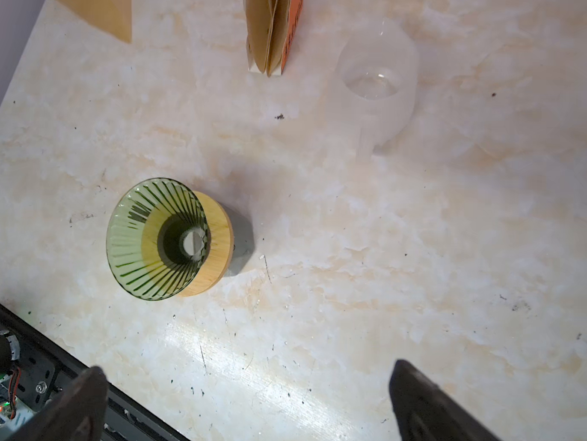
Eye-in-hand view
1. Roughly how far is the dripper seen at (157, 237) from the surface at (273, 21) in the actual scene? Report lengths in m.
About 0.278m
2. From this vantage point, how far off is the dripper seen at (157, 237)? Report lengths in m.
About 0.273m
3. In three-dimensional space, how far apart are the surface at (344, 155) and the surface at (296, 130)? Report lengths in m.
About 0.071m
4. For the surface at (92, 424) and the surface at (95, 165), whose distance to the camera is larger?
The surface at (95, 165)
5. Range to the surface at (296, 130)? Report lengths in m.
About 0.393m
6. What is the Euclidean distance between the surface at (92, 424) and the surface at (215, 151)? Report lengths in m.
About 0.360m
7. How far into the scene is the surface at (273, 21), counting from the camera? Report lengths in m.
About 0.348m
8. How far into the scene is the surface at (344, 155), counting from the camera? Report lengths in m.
About 0.382m
